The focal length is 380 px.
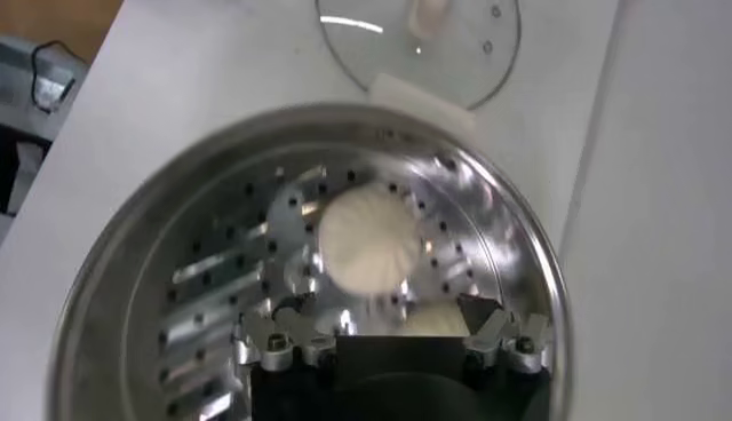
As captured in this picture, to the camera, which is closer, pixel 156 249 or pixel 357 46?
pixel 156 249

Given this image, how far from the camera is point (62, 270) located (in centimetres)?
36.5

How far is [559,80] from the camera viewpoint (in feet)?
1.754

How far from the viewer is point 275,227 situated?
275 mm

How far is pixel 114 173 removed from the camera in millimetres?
385

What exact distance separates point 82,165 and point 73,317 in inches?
10.33

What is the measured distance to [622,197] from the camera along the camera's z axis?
1.767ft

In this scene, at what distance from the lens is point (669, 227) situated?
555 millimetres

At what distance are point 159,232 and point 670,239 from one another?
2.155ft

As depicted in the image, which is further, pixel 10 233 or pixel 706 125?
pixel 706 125

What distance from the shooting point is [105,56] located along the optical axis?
396 mm

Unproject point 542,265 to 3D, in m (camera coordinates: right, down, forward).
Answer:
(0.115, 0.034, 0.251)

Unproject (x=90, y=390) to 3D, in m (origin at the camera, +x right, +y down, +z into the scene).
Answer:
(-0.147, 0.092, 0.198)

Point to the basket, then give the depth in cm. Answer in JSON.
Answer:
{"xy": [126, 241], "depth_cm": 20.5}

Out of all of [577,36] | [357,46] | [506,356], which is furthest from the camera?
[577,36]

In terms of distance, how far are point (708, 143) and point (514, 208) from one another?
1.841ft

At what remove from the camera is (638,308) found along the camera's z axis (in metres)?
0.527

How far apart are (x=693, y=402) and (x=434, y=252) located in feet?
1.725
